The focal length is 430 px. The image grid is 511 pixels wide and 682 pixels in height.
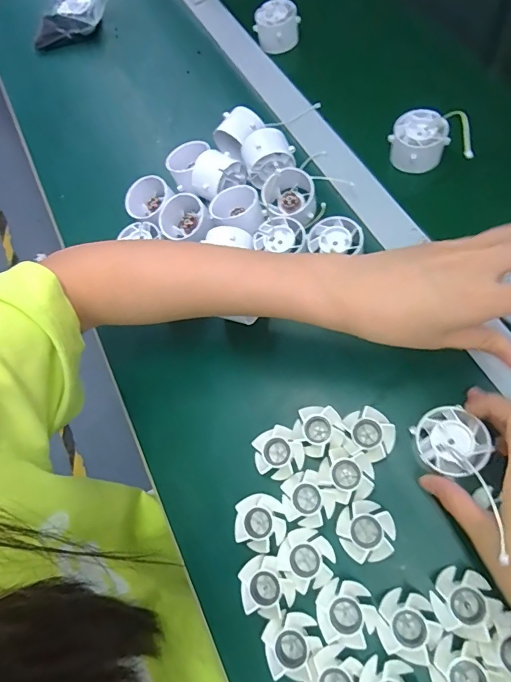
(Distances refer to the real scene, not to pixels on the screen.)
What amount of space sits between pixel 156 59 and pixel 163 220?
257 mm

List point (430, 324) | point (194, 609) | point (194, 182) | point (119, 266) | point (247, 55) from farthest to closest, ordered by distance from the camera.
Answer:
1. point (247, 55)
2. point (194, 182)
3. point (194, 609)
4. point (119, 266)
5. point (430, 324)

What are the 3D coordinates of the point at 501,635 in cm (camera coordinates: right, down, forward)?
(16.4, 19.7, 28.6)

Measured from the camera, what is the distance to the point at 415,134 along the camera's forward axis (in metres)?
0.427

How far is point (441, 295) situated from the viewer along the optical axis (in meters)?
0.254

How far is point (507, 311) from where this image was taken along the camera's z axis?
0.253 meters

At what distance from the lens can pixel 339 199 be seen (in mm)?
435

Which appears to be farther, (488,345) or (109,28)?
(109,28)

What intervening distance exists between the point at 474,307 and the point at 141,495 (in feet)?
1.090

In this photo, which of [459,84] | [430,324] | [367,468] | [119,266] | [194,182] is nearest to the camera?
[430,324]

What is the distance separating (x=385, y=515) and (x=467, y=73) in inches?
27.15

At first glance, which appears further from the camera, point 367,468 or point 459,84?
point 459,84

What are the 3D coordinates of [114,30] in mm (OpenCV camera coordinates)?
(-203, -447, 608)

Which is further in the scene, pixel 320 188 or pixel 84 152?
pixel 84 152

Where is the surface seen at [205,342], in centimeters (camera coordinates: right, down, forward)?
(-5.0, 0.1, 42.8)

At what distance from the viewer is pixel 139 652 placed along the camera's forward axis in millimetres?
303

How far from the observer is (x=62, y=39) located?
0.619m

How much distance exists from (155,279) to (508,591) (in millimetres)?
292

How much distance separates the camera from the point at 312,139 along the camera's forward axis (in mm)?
471

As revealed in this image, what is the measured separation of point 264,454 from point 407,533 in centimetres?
12.6

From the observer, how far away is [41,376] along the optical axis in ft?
0.945

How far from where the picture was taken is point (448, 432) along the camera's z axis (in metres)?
0.316

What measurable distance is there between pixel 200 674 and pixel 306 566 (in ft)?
0.443
